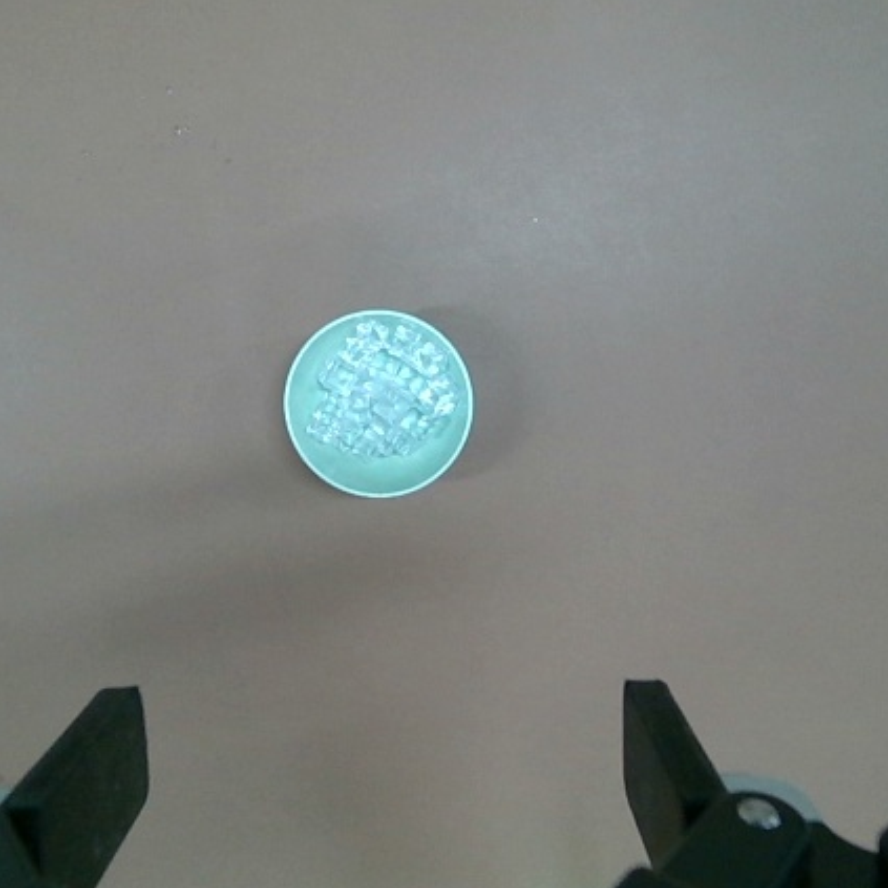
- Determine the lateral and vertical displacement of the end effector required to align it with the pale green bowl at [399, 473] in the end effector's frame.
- Shift 0.01 m to the left and 0.04 m down.
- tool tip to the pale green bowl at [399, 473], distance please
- I estimate 0.43 m.
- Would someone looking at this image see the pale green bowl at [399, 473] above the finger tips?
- Yes.
